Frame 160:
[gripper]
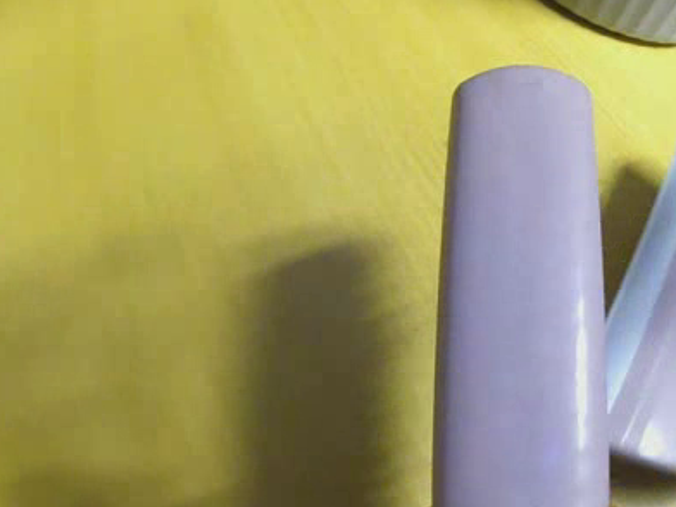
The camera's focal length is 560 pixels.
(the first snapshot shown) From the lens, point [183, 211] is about two hundred sixty-four millimetres away.
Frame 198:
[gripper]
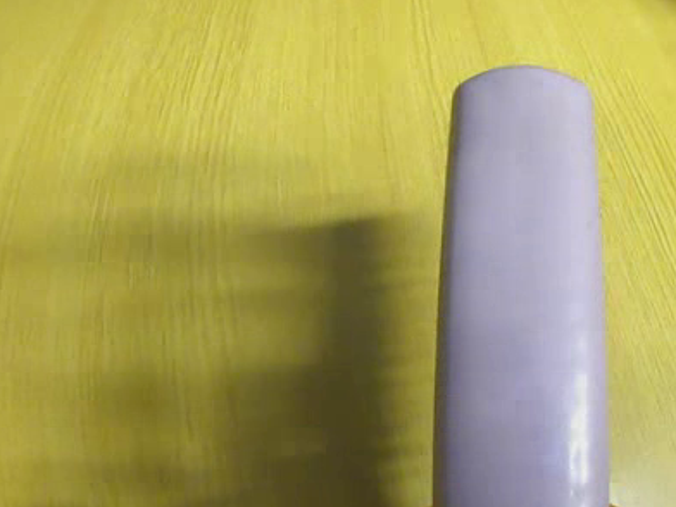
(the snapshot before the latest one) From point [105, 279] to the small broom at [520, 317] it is two hundred five millimetres.
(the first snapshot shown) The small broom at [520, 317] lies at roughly one hundred ten millimetres from the camera.
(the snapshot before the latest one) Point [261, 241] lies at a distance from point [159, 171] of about seventy-three millimetres.
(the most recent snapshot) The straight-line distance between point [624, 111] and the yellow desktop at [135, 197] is two hundred seventy-two millimetres.
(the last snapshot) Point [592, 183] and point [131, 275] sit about one hundred eighty-eight millimetres from each other.
